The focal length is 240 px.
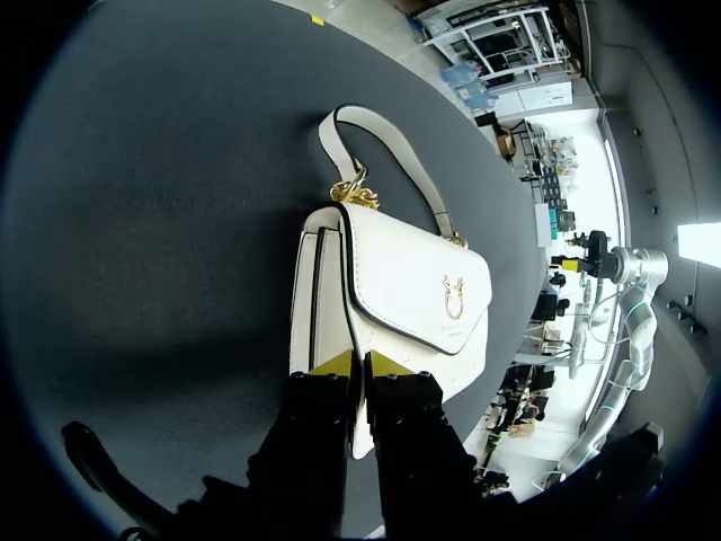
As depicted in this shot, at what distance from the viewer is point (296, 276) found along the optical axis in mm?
134

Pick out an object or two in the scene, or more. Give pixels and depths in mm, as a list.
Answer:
- bag (404, 294): 135 mm

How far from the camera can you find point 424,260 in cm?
15.4

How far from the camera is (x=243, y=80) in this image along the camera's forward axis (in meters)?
0.111

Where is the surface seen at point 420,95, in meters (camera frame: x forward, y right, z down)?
(0.262, 0.085, -0.243)

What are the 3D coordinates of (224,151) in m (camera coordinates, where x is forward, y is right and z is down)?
(0.111, -0.079, -0.069)

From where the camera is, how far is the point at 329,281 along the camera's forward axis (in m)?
0.131

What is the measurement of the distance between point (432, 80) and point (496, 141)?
8.596 feet

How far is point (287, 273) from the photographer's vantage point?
137mm

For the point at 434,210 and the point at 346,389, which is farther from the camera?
the point at 434,210

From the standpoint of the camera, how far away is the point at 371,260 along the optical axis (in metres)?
0.122

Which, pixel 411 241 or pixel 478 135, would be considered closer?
pixel 411 241

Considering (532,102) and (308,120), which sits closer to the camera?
(308,120)

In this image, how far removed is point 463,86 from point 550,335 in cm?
477.8

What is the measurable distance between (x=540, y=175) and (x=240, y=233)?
531.5cm

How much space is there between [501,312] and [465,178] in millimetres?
321

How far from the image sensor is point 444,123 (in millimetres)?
303

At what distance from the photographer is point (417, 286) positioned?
14.4 centimetres
